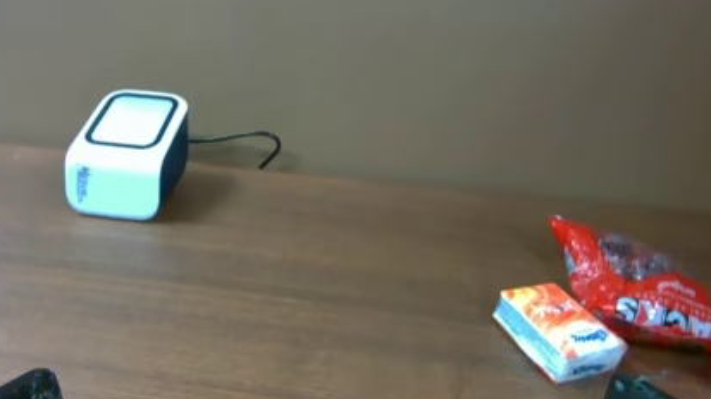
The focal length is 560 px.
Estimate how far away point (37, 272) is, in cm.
43.0
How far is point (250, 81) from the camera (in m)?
0.602
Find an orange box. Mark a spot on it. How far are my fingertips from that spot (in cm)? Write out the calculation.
Where the fingertips would meet: at (330, 398), depth: about 9.5 cm
Orange box: at (556, 332), depth: about 36.2 cm
Forward = object depth - fingertip depth = 36.2 - 9.5 = 26.7 cm
Right of the fingertips: about 14.6 cm
Down from the fingertips: about 5.6 cm
Distance = sqrt(forward^2 + right^2 + down^2) = sqrt(26.7^2 + 14.6^2 + 5.6^2) = 30.9 cm
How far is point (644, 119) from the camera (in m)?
0.579
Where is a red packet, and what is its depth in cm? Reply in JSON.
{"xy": [630, 282], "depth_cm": 41.0}
